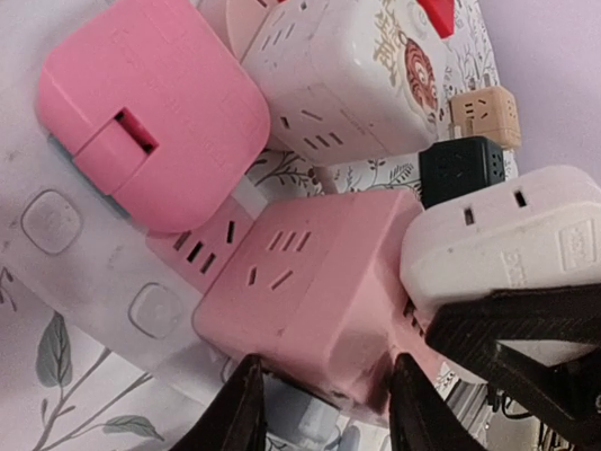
Align with the white plug at (544, 228): left or right?
=> Right
